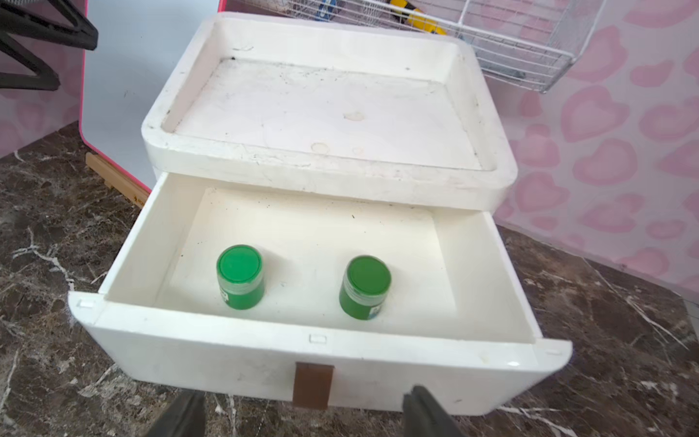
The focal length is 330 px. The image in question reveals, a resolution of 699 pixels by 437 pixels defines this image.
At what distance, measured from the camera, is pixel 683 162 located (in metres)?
0.515

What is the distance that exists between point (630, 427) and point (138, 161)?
696 millimetres

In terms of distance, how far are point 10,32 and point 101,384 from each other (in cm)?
31.7

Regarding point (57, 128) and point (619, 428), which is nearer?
point (619, 428)

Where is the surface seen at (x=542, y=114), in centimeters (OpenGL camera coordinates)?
(27.9, 14.3, -53.5)

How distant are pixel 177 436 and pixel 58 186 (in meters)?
0.621

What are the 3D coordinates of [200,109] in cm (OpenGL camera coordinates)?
(-12.8, 8.7, -26.3)

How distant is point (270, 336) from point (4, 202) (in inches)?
23.08

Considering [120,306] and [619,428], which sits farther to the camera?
[619,428]

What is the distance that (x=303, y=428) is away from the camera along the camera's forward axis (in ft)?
1.097

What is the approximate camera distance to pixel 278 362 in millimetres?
170

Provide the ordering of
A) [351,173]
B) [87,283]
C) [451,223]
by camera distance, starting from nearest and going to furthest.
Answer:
[351,173]
[451,223]
[87,283]

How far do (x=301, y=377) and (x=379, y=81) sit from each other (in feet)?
0.931

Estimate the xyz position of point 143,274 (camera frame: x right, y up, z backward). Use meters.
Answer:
(-0.135, -0.034, -0.195)

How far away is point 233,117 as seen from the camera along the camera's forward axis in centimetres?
26.2

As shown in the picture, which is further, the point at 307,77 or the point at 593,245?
the point at 593,245

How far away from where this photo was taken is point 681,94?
477 mm

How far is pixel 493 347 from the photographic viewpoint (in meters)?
0.182

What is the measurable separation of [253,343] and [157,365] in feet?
0.238

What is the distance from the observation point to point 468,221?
272mm

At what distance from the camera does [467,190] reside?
242 mm

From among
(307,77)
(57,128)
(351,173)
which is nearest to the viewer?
(351,173)

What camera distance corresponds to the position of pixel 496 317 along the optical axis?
0.739ft
